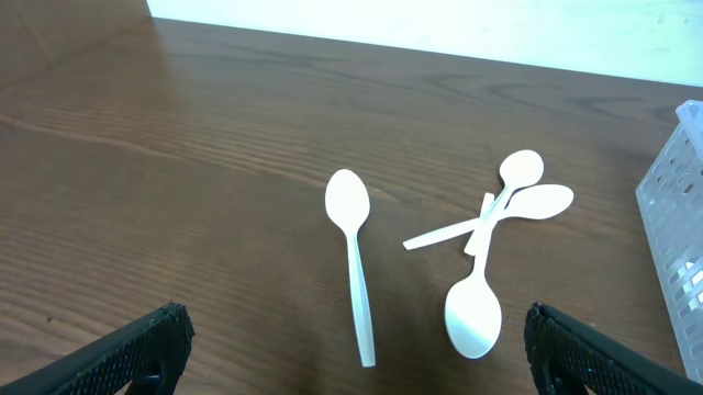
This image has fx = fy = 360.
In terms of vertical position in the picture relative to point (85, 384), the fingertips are further up.
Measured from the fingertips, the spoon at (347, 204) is 21 cm away.
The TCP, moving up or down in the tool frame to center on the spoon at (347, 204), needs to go 7 cm down.
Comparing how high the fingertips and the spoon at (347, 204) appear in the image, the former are lower.
